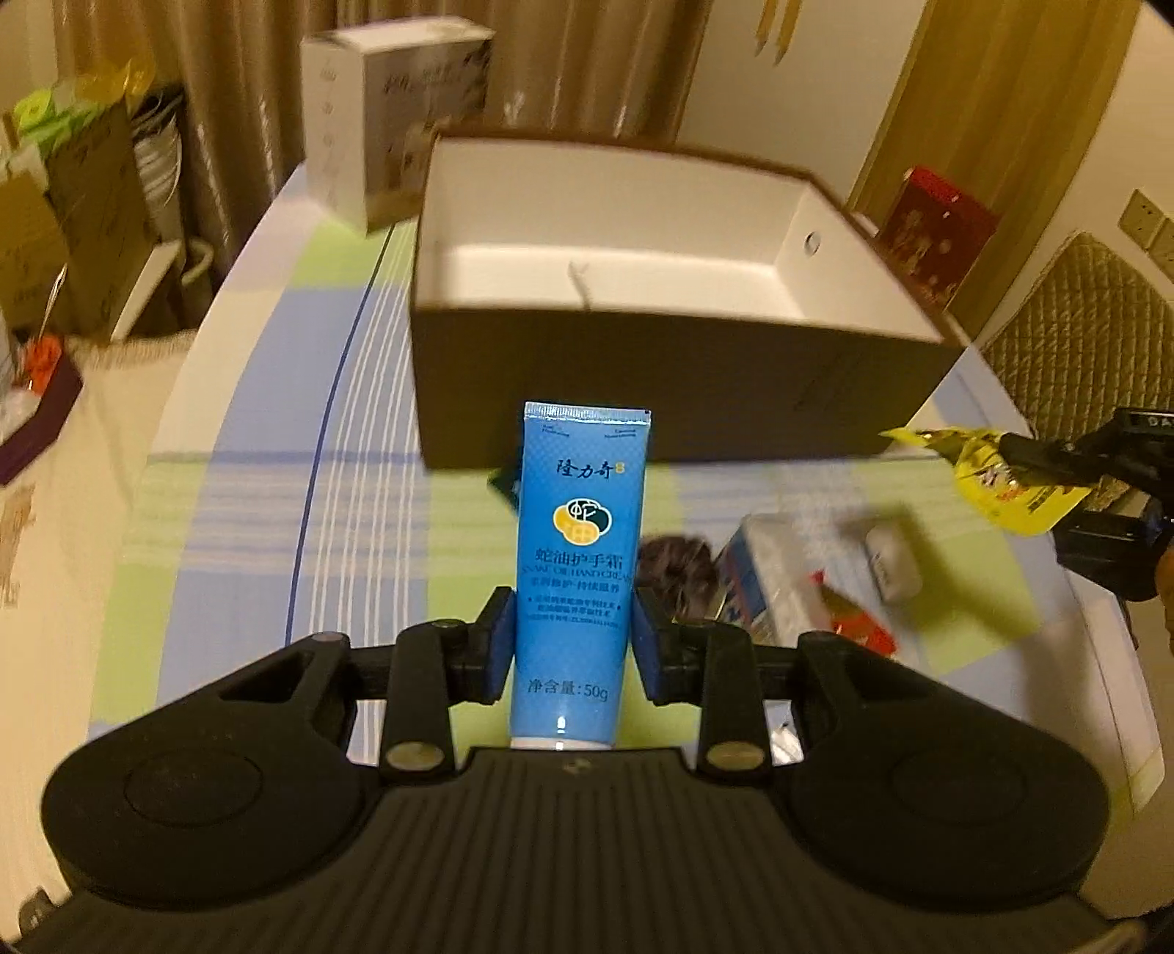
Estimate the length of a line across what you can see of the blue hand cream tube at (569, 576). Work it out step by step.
Actual span ≈ 2.8 cm
Edge pixels: (517, 574), (632, 580)
Apparent span = √((632 − 517)² + (580 − 574)²) = 115 px
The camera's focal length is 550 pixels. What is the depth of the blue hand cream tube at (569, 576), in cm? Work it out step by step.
Distance from the camera = focal length × actual span / apparent span = 550 × 2.8 / 115 = 13.4 cm
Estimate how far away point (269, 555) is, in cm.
26.1
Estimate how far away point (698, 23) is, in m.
1.054
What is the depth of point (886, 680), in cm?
7.5
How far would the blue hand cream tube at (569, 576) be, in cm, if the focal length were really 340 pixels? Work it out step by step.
Distance from the camera = focal length × actual span / apparent span = 340 × 2.8 / 115 = 8.3 cm
